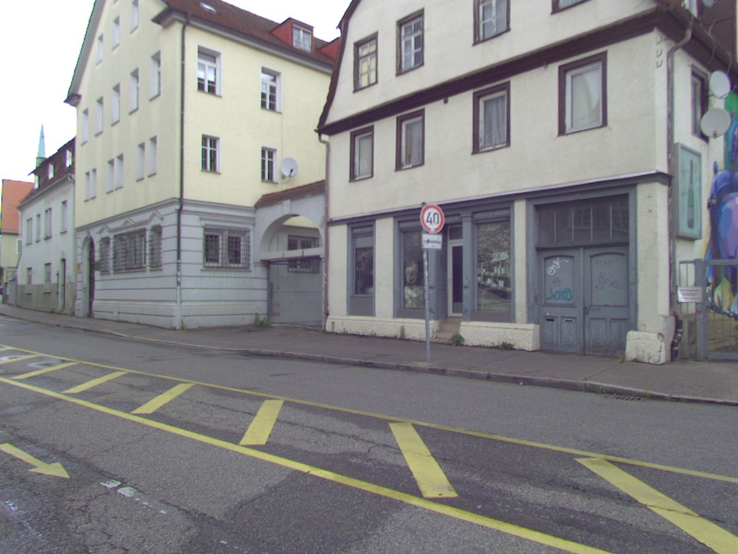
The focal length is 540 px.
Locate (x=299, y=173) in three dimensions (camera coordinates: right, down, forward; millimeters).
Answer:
(-2907, -4174, 22302)

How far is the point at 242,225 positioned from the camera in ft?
67.8

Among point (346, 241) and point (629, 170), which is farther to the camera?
point (346, 241)

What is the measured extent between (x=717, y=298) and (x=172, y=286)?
16.0 m

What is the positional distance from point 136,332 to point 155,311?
1291mm

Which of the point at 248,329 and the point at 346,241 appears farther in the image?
the point at 248,329

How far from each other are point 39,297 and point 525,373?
109 ft

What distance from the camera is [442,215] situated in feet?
36.9

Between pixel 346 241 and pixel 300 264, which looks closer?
pixel 346 241

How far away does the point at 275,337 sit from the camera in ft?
54.6

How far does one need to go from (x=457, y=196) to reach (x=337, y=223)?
4.71 m

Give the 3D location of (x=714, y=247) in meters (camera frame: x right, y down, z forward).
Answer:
(8.02, -0.66, 12.71)

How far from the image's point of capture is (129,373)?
31.3ft

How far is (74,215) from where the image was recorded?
27.0m

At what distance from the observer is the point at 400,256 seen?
51.0 ft

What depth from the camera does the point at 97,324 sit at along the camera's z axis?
22074 mm

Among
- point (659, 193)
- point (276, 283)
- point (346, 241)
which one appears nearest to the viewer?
point (659, 193)

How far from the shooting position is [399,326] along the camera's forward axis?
15.1 meters

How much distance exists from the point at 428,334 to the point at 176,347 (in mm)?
7008

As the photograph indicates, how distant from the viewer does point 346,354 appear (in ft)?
40.7

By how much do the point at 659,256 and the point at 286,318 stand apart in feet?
48.2

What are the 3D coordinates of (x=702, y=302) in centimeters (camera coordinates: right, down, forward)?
(660, 49, 1081)

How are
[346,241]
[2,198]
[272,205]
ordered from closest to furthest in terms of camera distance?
[346,241] → [272,205] → [2,198]
